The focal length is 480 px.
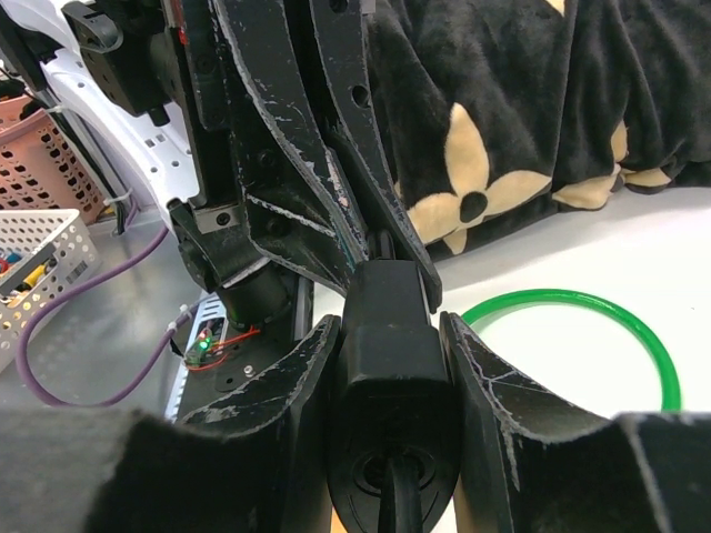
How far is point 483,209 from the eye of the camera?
45.1 centimetres

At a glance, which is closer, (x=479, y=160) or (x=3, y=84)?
(x=479, y=160)

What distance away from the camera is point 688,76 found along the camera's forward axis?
419 millimetres

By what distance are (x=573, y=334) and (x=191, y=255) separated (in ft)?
1.092

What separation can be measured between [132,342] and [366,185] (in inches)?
18.36

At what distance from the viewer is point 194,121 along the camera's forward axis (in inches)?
7.36

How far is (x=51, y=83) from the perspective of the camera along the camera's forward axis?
1.531ft

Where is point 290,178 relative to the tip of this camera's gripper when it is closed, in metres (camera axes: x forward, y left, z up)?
(0.042, 0.037, 0.052)

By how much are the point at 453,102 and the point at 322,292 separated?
237 mm

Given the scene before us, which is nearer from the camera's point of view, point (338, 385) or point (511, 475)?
point (511, 475)

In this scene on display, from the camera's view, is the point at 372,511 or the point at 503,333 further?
the point at 503,333

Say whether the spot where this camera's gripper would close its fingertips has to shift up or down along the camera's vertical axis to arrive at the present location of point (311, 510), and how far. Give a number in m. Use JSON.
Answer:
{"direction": "down", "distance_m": 0.031}

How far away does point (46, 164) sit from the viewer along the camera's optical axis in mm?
706

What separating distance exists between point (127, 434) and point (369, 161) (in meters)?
0.140

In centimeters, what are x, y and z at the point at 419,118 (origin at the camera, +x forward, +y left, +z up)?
(43.7, -5.9, 13.6)

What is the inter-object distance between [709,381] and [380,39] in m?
0.398

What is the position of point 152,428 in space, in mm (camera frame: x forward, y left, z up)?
(42, 17, -14)

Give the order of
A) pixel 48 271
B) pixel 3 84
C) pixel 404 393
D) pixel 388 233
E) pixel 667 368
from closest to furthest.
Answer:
pixel 404 393, pixel 388 233, pixel 667 368, pixel 48 271, pixel 3 84

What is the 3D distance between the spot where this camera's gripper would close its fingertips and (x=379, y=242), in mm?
29

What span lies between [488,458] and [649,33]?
490mm

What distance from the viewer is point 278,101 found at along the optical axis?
16.2 centimetres

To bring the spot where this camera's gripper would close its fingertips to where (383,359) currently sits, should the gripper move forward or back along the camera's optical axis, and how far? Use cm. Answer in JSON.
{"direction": "back", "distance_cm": 5.3}

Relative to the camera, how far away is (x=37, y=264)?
57.5 cm

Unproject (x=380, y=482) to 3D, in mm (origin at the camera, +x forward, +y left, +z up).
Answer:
(99, -5, -45)

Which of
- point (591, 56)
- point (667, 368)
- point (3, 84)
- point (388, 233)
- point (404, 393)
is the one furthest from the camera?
point (3, 84)

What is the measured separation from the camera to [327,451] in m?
0.108

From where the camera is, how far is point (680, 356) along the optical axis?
35.8 centimetres
